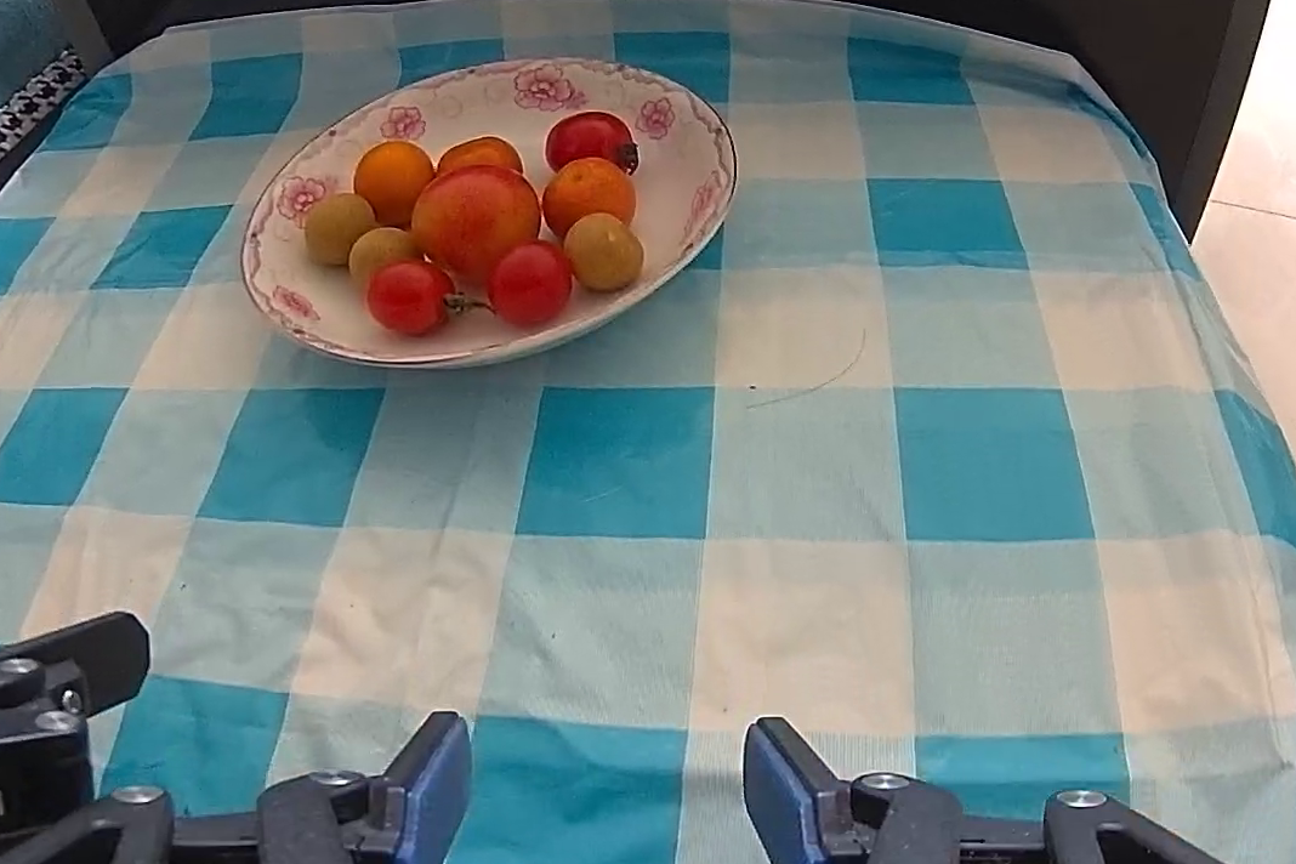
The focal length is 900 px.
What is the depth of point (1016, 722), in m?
0.21
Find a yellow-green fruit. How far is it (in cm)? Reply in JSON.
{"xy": [336, 222], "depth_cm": 31.1}
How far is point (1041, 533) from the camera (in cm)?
23.5
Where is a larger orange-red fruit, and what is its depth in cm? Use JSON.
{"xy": [477, 211], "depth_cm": 28.7}
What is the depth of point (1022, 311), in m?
0.28
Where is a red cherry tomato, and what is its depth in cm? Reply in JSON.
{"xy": [532, 283], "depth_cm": 28.2}
